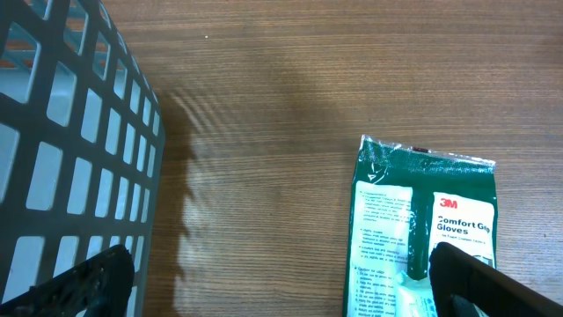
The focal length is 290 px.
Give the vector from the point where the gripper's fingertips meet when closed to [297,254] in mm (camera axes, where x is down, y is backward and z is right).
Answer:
(54, -168, 14)

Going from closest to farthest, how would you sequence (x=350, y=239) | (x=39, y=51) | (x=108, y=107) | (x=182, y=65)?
(x=39, y=51), (x=108, y=107), (x=350, y=239), (x=182, y=65)

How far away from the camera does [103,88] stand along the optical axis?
0.523 feet

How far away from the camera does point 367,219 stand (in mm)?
257

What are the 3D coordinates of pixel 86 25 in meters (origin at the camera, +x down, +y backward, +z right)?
(-0.068, -0.144, -0.100)

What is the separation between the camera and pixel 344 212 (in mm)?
273

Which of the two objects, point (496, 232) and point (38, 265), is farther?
point (496, 232)

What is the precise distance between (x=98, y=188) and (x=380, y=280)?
0.22m

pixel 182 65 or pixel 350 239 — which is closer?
pixel 350 239

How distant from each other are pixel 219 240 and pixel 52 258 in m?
0.15

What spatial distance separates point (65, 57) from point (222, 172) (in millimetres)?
171

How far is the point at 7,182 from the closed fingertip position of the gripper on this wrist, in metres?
0.10

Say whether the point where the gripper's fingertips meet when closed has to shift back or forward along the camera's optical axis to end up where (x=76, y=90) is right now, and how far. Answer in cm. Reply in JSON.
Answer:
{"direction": "forward", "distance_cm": 4.1}

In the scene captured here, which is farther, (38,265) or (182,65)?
(182,65)

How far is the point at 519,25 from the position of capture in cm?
33.0

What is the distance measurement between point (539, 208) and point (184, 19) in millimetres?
426

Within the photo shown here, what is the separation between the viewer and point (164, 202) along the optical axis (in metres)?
0.28

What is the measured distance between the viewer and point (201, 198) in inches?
10.92

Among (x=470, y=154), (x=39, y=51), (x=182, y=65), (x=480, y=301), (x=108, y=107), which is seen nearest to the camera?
(x=480, y=301)

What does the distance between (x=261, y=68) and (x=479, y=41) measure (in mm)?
252

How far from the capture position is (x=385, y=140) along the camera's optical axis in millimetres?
293

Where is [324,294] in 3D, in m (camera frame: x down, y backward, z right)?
(0.121, -0.254, 0.037)

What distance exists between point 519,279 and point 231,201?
0.898 feet

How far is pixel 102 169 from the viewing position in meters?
0.17

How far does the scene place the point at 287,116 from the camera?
11.81 inches

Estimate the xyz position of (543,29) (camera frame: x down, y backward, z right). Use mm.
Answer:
(-150, -328, 301)

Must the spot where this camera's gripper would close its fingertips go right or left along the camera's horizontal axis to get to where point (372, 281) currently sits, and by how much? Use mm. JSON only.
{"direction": "right", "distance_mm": 77}
